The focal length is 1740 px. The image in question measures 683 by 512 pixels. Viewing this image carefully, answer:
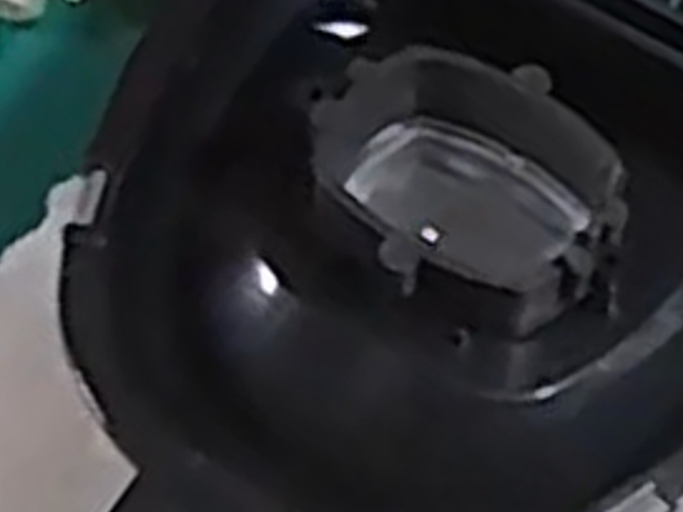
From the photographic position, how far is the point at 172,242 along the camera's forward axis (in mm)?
288

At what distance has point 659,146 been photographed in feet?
1.03

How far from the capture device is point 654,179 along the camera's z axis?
308mm

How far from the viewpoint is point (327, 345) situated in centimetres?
27.8

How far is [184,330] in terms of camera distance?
28.1 centimetres

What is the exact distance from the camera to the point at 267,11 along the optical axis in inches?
12.19

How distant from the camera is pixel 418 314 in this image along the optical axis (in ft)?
0.91
